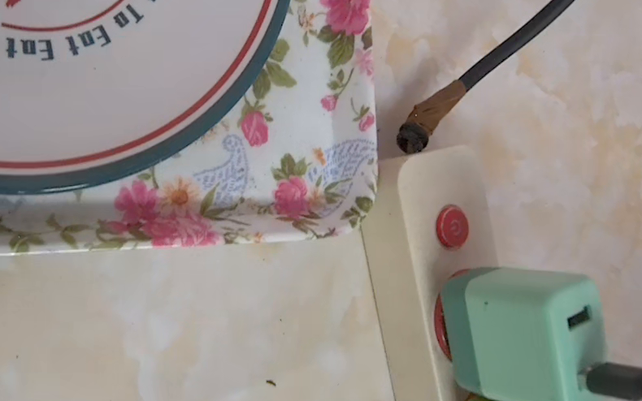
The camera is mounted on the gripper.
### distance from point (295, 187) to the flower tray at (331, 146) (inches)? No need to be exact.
Estimated: 1 inch.

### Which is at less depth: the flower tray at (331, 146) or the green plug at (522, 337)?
The green plug, by the look of it.

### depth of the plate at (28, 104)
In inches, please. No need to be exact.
Approximately 6 inches.

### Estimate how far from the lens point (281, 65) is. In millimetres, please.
That's 229 millimetres.

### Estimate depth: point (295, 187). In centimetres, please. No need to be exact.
That's 23 centimetres.

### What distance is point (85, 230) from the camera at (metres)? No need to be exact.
It's about 0.17 metres away.

